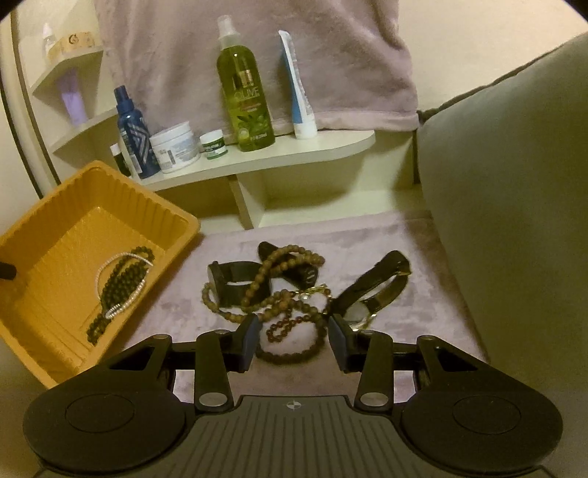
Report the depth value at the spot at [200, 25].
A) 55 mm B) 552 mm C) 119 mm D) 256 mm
D
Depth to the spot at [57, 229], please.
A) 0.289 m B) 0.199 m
A
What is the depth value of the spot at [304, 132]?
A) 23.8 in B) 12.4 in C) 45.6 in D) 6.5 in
B
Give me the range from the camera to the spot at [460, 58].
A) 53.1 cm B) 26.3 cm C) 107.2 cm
B
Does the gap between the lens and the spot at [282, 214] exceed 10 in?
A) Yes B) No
A
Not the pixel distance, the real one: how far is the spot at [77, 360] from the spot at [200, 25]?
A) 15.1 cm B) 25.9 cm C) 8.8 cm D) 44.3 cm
D
